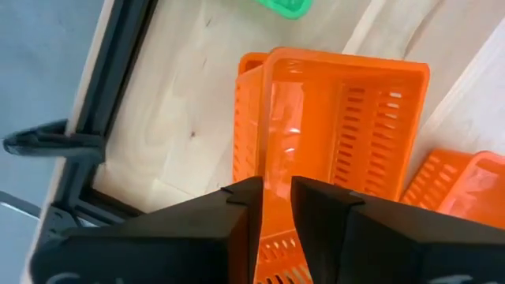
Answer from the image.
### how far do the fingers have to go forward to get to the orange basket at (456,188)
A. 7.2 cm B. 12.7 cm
A

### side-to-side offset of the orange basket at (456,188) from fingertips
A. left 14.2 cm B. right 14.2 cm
B

